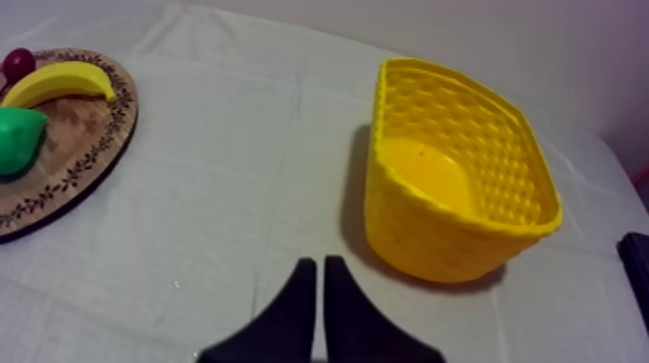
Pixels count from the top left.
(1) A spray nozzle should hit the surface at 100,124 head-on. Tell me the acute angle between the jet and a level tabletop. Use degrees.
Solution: 79 deg.
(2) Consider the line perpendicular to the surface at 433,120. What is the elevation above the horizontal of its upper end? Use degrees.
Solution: 9 deg.
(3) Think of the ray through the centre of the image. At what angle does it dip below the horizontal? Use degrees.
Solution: 45 deg.
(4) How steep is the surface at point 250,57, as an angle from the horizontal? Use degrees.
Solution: 0 deg.
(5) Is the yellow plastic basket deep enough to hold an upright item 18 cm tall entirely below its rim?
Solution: No.
